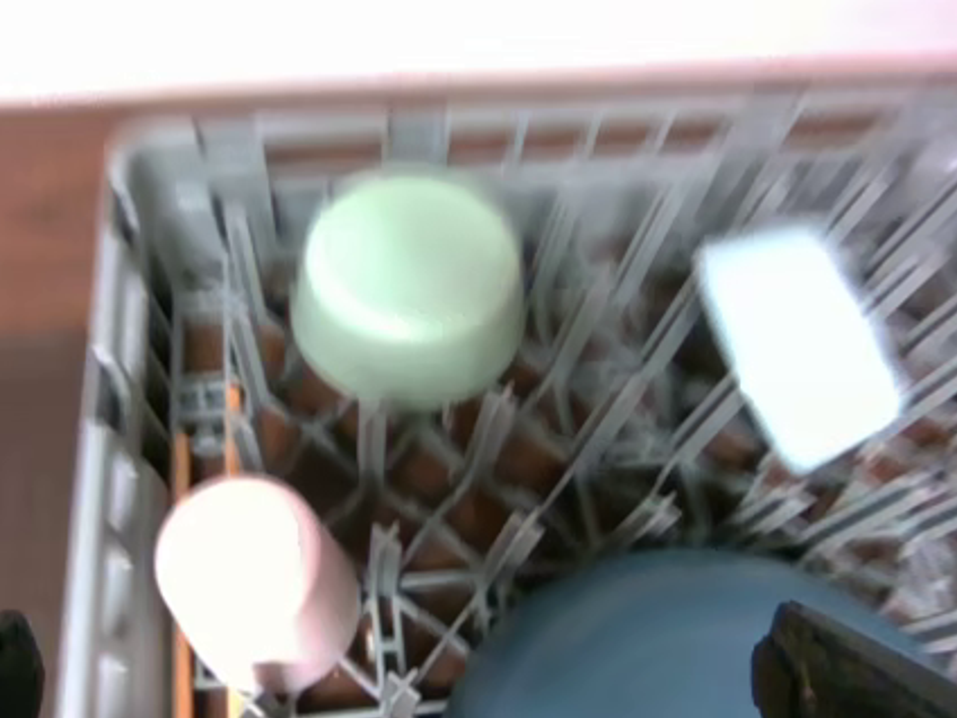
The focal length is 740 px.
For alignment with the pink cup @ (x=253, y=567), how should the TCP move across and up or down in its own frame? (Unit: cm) left: 4.6 cm, down: 8.4 cm
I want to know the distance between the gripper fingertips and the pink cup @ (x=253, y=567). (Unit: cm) ~16.3 cm
